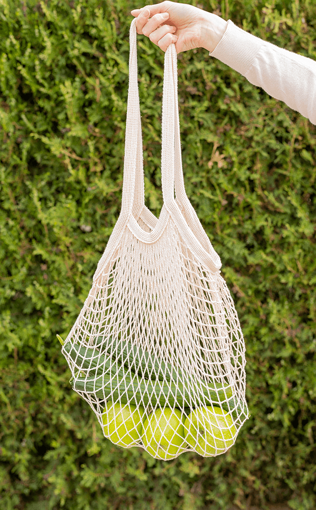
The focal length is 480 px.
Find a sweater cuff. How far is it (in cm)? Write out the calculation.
Location: (237, 48)
Opposite edges: (227, 22), (248, 69)
Apparent span = √((248 − 227)² + (69 − 22)²) = 51 px
Physical span ≈ 8.2 cm
Depth = focal length × physical span / apparent span = 480 × 8.2 / 51 = 77.2 cm
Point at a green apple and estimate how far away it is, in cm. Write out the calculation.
Location: (164, 433)
Opposite edges: (159, 458), (169, 407)
Apparent span = √((169 − 159)² + (458 − 407)²) = 52 px
Physical span ≈ 7.6 cm
Depth = focal length × physical span / apparent span = 480 × 7.6 / 52 = 70.2 cm
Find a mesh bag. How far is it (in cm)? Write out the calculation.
Location: (160, 312)
Opposite edges: (132, 21), (169, 459)
Apparent span = √((169 − 132)² + (459 − 21)²) = 440 px
Physical span ≈ 69.3 cm
Depth = focal length × physical span / apparent span = 480 × 69.3 / 440 = 75.6 cm
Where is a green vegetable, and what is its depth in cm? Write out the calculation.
Location: (149, 390)
Opposite edges: (71, 383), (230, 400)
Apparent span = √((230 − 71)² + (400 − 383)²) = 160 px
Physical span ≈ 24.4 cm
Depth = focal length × physical span / apparent span = 480 × 24.4 / 160 = 73.2 cm
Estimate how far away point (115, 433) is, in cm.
72.3
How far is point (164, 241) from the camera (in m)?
0.758
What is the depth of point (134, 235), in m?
0.768
